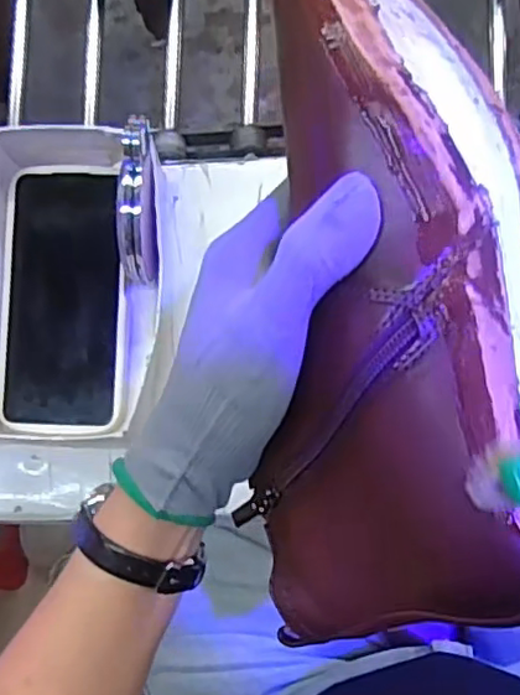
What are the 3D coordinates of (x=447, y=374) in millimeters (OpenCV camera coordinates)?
(56, 10, 219)

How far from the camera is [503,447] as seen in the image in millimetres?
208

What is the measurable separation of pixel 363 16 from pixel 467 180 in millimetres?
63

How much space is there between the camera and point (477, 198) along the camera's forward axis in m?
0.239

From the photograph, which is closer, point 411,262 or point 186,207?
point 411,262

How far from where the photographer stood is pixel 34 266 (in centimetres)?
47.8

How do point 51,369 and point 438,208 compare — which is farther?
point 51,369

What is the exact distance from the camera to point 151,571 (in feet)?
0.880

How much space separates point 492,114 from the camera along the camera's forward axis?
27.2 cm

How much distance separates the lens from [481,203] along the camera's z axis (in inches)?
9.45

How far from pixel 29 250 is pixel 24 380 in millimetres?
85

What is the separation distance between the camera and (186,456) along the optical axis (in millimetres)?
257

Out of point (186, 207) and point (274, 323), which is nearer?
point (274, 323)

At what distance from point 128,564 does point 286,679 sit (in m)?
0.270

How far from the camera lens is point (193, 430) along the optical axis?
0.833 feet

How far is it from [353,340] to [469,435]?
0.053 metres

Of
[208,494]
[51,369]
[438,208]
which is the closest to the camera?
[438,208]

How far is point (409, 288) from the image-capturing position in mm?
231

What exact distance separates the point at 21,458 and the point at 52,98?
48.9cm

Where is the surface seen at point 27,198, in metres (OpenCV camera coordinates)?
(-0.148, -0.091, 0.481)

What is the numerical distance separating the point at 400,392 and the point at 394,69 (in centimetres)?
10.1

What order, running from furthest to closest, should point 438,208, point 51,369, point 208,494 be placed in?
1. point 51,369
2. point 208,494
3. point 438,208

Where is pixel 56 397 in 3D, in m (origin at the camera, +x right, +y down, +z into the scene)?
(-0.126, 0.033, 0.452)
